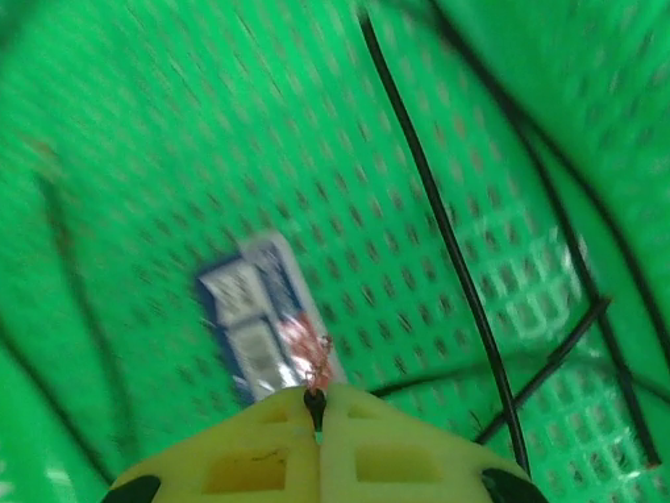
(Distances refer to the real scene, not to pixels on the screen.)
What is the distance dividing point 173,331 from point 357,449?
0.362ft

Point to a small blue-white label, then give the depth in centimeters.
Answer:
[261, 325], 16.1 centimeters

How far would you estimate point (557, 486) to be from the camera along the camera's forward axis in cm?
15.3

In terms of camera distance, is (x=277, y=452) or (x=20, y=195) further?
(x=20, y=195)

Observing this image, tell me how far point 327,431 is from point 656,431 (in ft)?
0.388

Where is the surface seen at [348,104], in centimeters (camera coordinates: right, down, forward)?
(0.4, -4.5, 15.6)

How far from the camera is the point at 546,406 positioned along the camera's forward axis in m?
0.152

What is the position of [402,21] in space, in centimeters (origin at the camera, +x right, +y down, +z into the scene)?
(2.0, -7.0, 15.3)

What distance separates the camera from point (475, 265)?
15.3 cm

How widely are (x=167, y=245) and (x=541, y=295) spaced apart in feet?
0.381

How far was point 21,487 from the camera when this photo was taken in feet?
0.544

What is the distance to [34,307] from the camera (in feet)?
0.571

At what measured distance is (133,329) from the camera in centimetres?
16.9

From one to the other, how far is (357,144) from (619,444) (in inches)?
4.48

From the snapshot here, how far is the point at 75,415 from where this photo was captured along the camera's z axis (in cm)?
17.3

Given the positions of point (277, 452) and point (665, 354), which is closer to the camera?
point (277, 452)

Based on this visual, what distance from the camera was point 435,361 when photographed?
15.6 cm

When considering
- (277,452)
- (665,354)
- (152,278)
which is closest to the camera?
(277,452)
